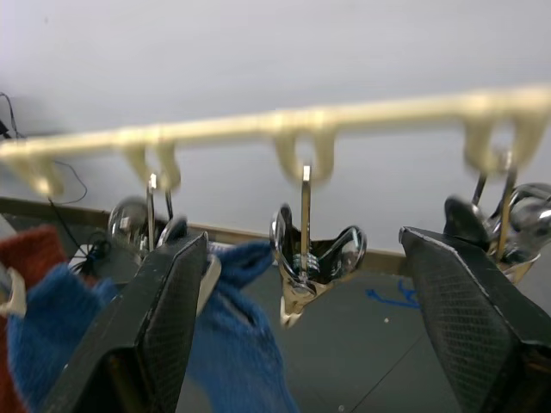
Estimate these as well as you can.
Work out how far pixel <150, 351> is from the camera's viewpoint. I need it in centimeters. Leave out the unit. 6.2
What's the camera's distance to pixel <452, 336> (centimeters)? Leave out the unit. 7.6
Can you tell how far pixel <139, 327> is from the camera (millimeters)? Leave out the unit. 61
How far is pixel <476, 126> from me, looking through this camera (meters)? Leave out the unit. 0.105
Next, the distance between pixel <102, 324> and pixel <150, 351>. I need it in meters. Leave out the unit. 0.011
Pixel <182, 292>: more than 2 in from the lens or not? Yes.
